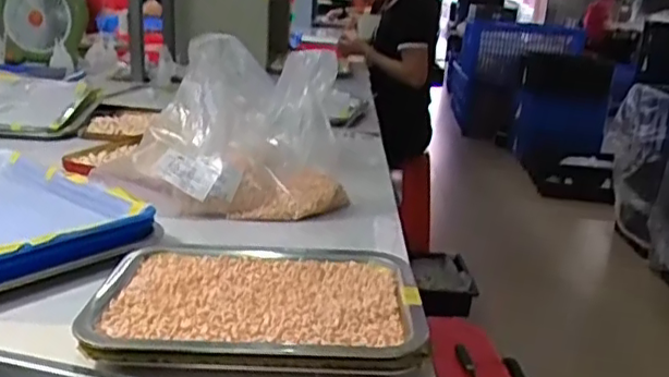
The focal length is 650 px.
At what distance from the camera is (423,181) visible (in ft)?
6.96

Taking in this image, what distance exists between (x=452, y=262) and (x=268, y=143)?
137.1cm

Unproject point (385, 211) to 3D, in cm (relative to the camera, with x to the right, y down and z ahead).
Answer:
(6.7, 3.1, 86.2)

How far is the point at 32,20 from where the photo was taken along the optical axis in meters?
1.62

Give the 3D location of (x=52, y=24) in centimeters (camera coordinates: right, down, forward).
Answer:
(-70.3, -40.9, 163.1)

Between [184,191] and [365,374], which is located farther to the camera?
[184,191]

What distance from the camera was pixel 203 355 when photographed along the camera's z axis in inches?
18.02

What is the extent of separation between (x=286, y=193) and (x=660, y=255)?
1.99 metres

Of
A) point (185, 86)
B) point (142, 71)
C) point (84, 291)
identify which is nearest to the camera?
point (84, 291)

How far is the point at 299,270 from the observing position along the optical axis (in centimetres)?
59.5

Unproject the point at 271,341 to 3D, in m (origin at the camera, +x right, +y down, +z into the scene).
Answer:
(-0.045, 0.111, 0.474)

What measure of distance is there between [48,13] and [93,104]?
0.56 m

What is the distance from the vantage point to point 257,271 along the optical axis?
0.58 metres

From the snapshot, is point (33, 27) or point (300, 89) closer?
point (300, 89)

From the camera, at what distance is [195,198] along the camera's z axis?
0.76 metres

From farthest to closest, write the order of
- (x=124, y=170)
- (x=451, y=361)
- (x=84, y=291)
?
(x=451, y=361), (x=124, y=170), (x=84, y=291)

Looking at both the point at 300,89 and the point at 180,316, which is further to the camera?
the point at 300,89

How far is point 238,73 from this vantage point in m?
0.89

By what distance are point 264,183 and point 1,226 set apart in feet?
0.99

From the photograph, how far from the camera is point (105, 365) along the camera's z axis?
45.4 cm

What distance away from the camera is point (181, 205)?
775 millimetres

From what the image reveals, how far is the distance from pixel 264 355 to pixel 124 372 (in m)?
0.10

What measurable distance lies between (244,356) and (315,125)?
37.9cm
